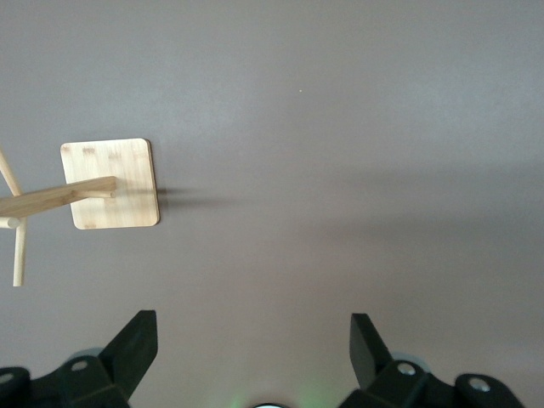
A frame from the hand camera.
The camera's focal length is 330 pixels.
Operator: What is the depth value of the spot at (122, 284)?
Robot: 65 centimeters
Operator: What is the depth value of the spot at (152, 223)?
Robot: 61 centimeters
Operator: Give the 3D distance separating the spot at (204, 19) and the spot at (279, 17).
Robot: 13 centimeters
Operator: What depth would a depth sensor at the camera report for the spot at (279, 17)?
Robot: 54 centimeters
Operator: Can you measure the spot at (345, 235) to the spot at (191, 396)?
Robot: 47 centimeters
